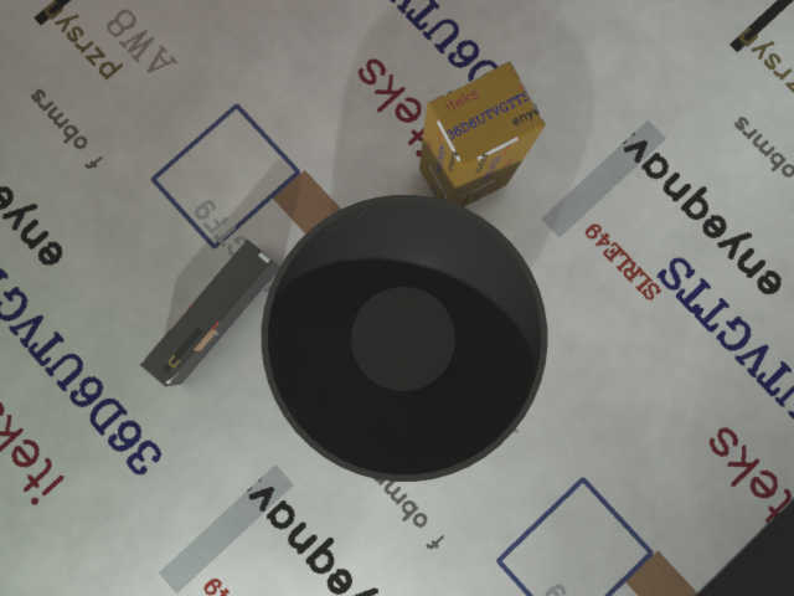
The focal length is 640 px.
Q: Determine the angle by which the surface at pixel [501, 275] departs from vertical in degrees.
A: 21
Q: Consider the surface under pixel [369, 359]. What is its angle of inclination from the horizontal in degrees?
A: 0
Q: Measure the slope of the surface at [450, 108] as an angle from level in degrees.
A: 0
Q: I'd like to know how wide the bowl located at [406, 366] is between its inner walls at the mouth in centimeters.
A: 11
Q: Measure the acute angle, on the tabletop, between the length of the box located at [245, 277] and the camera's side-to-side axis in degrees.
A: 50
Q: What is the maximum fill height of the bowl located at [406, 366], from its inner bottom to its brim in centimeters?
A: 6
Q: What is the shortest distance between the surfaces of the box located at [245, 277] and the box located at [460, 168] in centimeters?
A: 9
